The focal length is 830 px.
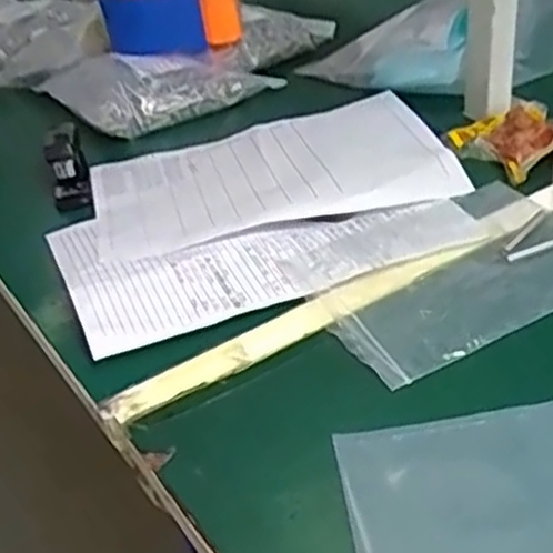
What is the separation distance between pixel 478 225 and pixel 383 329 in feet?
0.457

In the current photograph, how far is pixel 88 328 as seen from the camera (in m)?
0.549

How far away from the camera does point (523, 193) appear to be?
0.655 metres

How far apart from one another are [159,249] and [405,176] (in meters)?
0.205

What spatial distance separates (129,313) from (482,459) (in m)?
0.258

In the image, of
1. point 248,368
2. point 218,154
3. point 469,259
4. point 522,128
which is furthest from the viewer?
point 218,154

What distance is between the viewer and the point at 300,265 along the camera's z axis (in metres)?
0.589

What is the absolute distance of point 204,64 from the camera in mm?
899

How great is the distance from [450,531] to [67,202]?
18.65 inches

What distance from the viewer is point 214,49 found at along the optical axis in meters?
0.919

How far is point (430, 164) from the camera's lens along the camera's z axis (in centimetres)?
68.8

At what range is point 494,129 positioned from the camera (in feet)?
2.406

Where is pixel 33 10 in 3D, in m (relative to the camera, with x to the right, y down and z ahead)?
(-0.308, -0.335, 1.130)

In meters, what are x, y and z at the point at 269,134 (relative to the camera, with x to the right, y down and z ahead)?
(-0.006, -0.133, 0.816)

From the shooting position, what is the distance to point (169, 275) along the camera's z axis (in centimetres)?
60.2

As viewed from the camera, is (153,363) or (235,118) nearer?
(153,363)

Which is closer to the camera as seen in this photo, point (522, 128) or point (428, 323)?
point (428, 323)

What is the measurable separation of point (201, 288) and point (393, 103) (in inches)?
13.05

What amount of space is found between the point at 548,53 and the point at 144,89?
15.52 inches

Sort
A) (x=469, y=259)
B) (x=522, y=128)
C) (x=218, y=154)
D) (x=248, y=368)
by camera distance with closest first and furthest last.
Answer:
(x=248, y=368) < (x=469, y=259) < (x=522, y=128) < (x=218, y=154)

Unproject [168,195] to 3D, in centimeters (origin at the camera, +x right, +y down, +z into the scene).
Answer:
(-9.3, -6.8, 73.7)

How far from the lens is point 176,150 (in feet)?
2.707

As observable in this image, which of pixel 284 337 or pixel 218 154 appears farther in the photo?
pixel 218 154
